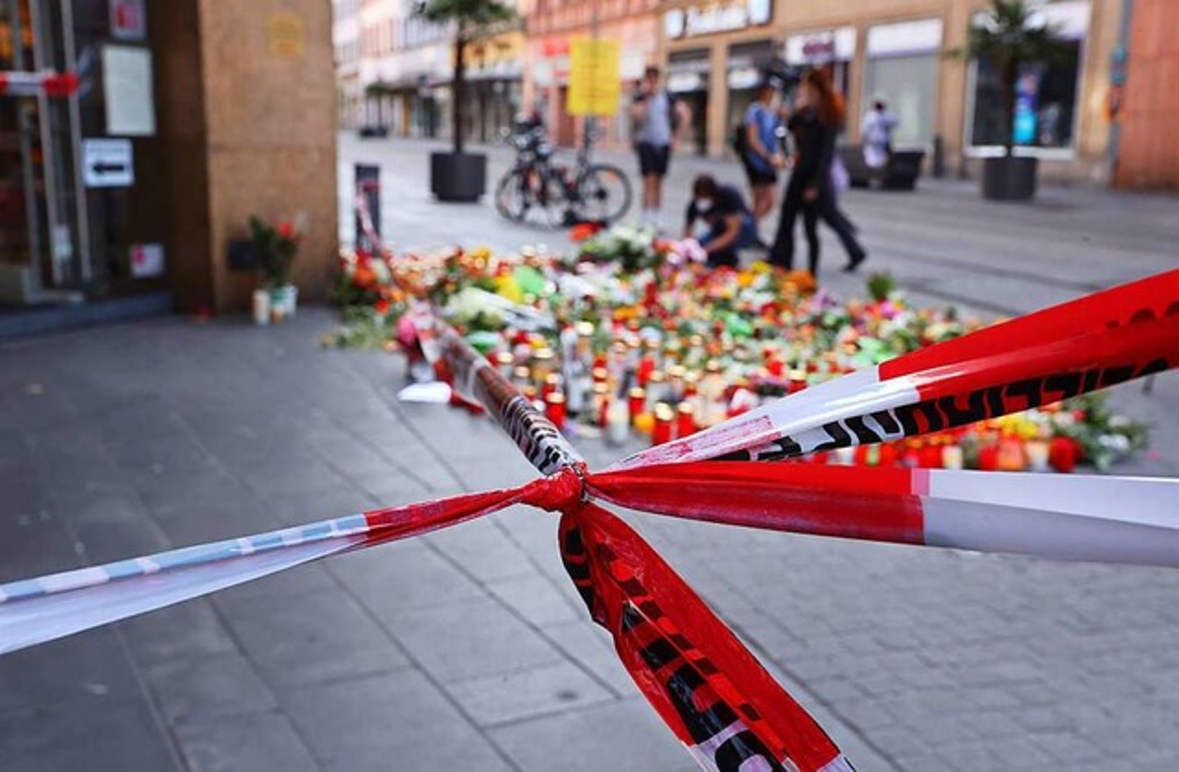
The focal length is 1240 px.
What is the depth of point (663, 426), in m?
5.258
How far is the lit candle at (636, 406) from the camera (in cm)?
567.6
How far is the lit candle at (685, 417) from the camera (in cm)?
536.3
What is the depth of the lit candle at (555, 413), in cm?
547.7
